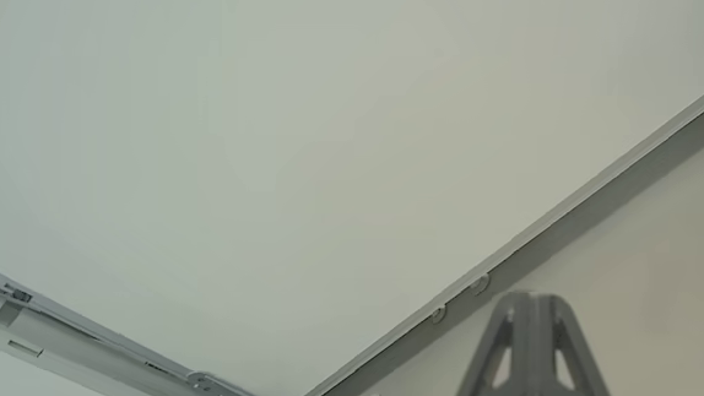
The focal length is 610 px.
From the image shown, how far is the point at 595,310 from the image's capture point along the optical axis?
2.387ft

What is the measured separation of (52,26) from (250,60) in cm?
19.5

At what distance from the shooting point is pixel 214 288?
947 millimetres

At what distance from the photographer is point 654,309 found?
648 millimetres

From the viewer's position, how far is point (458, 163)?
0.789 m

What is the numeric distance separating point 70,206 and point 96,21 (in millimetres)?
262

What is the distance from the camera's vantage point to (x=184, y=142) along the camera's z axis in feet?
2.685

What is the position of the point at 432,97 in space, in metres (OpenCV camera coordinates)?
(0.097, -0.120, 0.747)

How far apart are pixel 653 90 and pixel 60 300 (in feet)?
2.866

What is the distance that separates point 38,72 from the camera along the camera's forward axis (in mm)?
772

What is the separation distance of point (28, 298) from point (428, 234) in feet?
1.891

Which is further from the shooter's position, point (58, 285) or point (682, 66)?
point (58, 285)

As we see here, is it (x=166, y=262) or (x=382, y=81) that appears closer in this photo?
(x=382, y=81)

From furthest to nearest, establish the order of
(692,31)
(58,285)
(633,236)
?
(58,285) → (633,236) → (692,31)

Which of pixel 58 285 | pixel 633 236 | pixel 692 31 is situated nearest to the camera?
pixel 692 31

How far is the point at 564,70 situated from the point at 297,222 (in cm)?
40.2

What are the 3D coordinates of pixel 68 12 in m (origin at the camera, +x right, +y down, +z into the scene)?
(-0.278, -0.182, 0.734)

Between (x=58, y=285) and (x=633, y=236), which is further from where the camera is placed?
(x=58, y=285)

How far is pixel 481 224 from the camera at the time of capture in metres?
0.835

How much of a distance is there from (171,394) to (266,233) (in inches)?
12.97

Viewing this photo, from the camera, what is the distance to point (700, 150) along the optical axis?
75.4 cm

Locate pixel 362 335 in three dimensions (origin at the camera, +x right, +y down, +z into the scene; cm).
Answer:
(1.4, 21.6, 97.2)

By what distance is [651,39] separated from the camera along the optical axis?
67.2 cm
